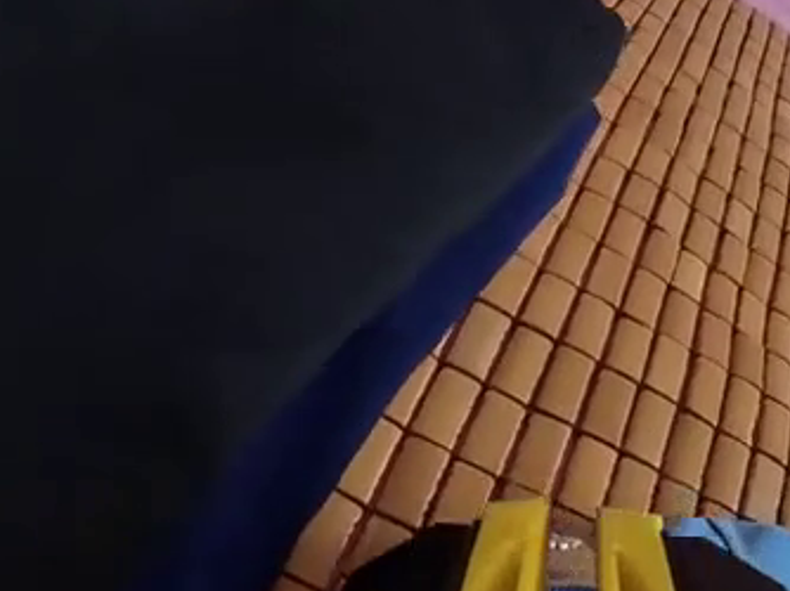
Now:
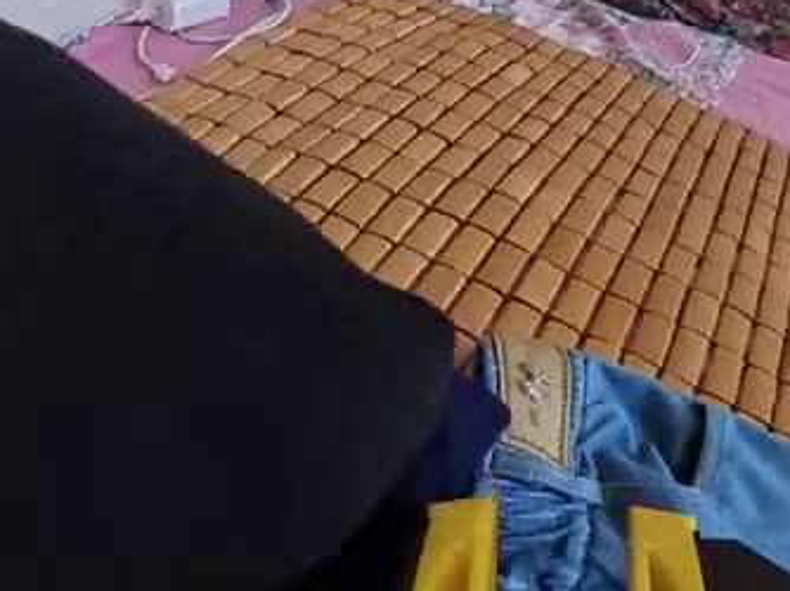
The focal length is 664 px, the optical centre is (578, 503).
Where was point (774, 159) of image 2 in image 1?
[758, 24]
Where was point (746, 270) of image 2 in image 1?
[735, 101]
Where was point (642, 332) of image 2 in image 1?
[657, 129]
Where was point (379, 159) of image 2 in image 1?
out of view
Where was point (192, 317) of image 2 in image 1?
out of view
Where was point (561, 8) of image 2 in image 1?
out of view
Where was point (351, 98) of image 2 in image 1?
out of view
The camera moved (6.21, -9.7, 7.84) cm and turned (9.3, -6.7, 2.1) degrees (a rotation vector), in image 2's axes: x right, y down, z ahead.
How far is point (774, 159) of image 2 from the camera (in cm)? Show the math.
Match in image 1: (758, 24)
Lens distortion: too large to triangulate
Depth by eye ≈ 54.9 cm
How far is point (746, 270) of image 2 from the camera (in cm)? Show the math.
Match in image 1: (735, 101)
Lens distortion: too large to triangulate
Depth by eye ≈ 44.0 cm
